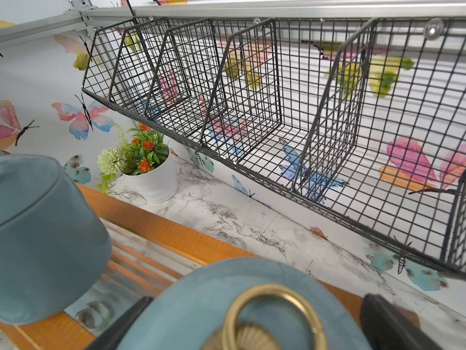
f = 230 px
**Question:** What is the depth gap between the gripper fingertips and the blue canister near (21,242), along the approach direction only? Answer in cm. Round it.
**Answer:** roughly 3 centimetres

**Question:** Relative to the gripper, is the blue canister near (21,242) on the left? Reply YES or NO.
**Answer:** YES

